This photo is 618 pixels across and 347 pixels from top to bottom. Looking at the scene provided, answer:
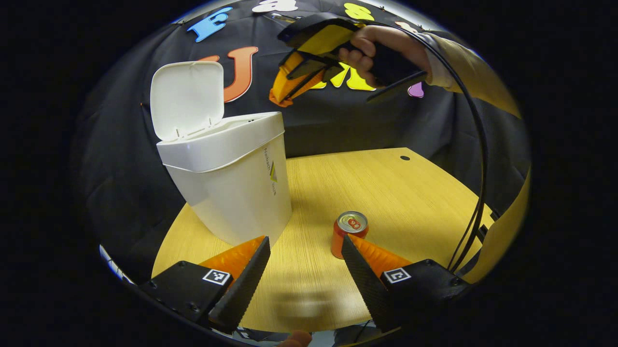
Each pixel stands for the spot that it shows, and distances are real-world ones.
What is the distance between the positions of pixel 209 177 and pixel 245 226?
0.359 ft

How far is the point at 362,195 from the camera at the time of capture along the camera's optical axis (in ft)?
1.42

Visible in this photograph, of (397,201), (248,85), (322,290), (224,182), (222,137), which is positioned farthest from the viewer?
(248,85)

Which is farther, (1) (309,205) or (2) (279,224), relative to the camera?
(1) (309,205)

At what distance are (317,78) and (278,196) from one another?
0.820 ft

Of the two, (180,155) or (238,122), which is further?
(238,122)

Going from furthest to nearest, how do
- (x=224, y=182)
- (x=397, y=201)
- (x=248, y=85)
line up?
(x=248, y=85) → (x=397, y=201) → (x=224, y=182)

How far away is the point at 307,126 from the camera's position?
0.58 m

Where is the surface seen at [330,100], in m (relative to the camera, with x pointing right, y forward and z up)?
(0.084, 0.524, 0.329)

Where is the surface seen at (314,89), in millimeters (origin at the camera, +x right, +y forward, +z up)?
(24, 489, 367)

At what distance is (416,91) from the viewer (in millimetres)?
513

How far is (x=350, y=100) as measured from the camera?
53.3cm

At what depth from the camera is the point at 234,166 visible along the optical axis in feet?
0.55

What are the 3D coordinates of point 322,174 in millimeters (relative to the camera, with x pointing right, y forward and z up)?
(52, 555, 9)

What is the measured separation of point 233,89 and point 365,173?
610mm

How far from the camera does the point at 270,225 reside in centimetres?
27.0

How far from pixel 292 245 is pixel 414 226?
311mm

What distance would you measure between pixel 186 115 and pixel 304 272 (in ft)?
1.39

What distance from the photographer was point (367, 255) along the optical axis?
100 mm

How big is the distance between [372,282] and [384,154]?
71.7cm

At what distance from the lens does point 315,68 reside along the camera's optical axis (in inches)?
5.99

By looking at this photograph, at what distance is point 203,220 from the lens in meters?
0.26
